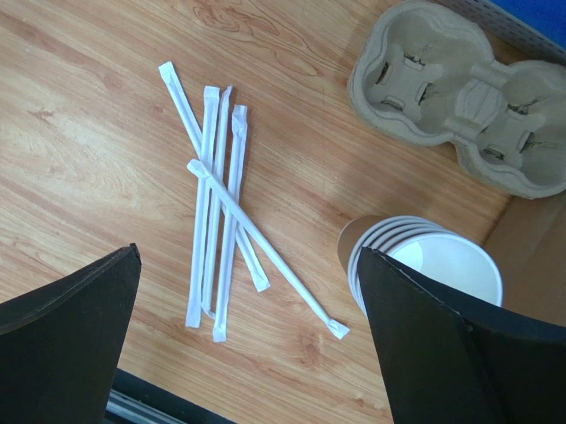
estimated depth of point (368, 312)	139 mm
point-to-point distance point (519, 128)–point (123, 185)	384 mm
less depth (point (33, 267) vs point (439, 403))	point (439, 403)
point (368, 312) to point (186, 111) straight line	282 mm
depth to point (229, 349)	401 mm
